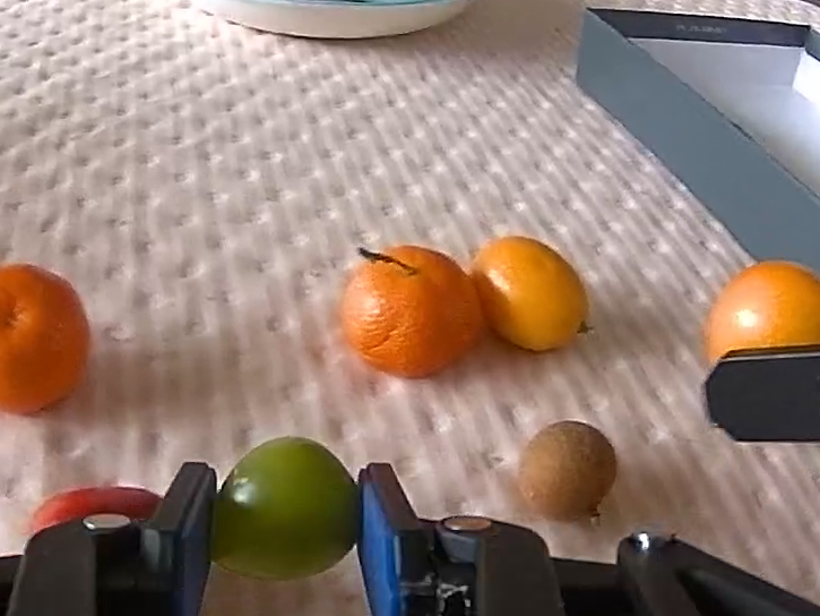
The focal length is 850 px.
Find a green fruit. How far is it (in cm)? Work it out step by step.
Pixel: (286, 508)
Endpoints: (286, 437), (286, 579)
Span in the image = 579 - 437 = 142 px
Actual span ≈ 2.6 cm
Distance = focal length × actual span / span in the image = 850 × 2.6 / 142 = 15.6 cm
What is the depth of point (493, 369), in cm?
24.7
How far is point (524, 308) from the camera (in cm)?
24.1
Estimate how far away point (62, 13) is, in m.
0.468
